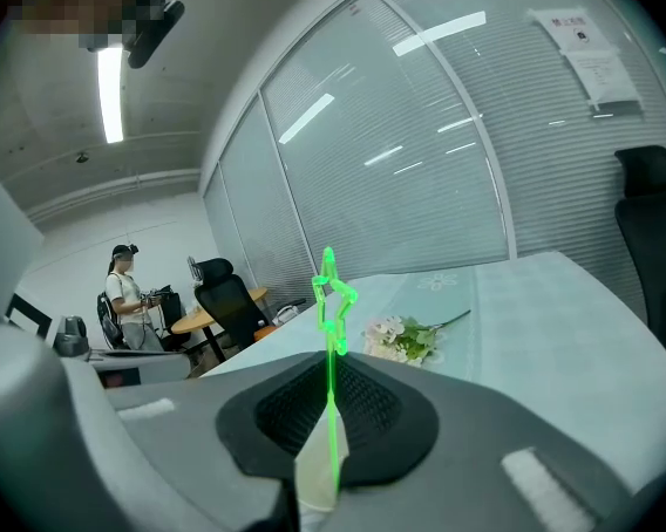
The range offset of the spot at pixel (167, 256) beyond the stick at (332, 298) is 1.38 m.
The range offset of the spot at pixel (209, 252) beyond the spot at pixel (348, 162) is 1.79 m.
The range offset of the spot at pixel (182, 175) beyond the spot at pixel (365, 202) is 1.22 m.
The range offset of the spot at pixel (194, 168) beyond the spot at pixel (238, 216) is 0.63 m.
